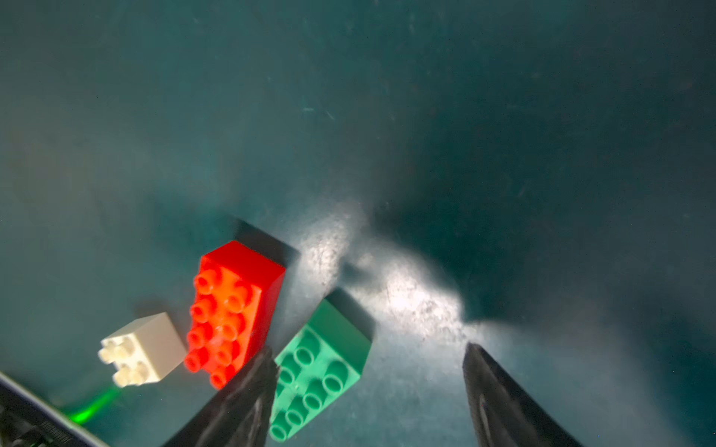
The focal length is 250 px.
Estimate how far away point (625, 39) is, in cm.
7.7
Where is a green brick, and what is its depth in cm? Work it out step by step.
Pixel: (322, 360)
Opposite edges: (280, 353), (336, 399)
Apparent size = √((336 − 280)² + (399 − 353)²) = 72 px
Actual size ≈ 3.1 cm
Depth = focal length × actual size ÷ apparent size = 250 × 3.1 ÷ 72 = 10.8 cm
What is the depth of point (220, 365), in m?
0.12
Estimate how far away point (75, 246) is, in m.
0.17
